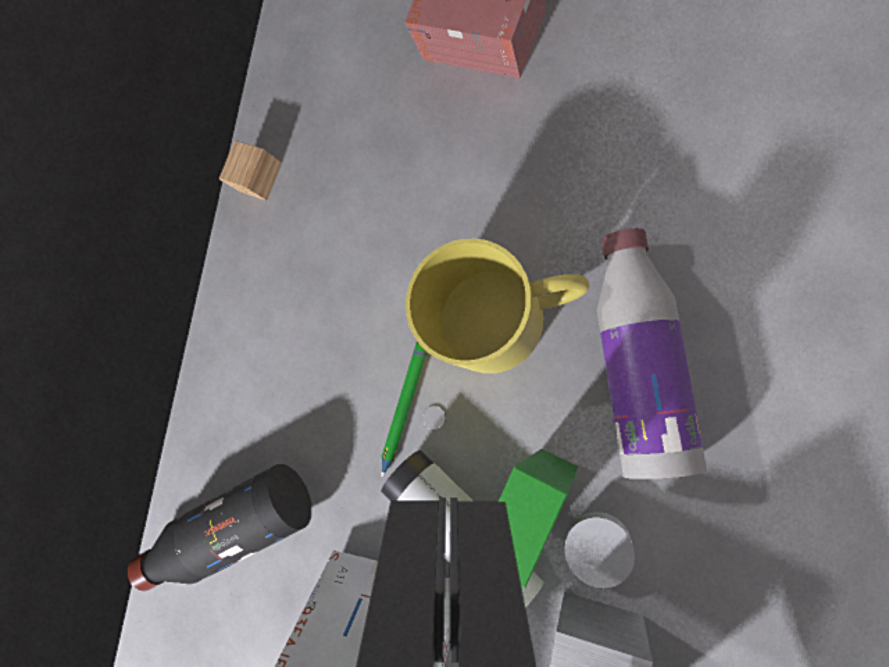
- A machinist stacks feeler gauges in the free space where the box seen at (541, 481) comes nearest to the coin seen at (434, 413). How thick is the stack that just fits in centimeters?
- approx. 7.5 cm
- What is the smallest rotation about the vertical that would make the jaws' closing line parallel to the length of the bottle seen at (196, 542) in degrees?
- approx. 27°
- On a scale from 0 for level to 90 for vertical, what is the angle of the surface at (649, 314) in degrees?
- approx. 12°
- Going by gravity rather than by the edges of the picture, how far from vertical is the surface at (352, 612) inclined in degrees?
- approx. 43°
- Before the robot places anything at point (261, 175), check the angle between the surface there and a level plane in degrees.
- approx. 90°
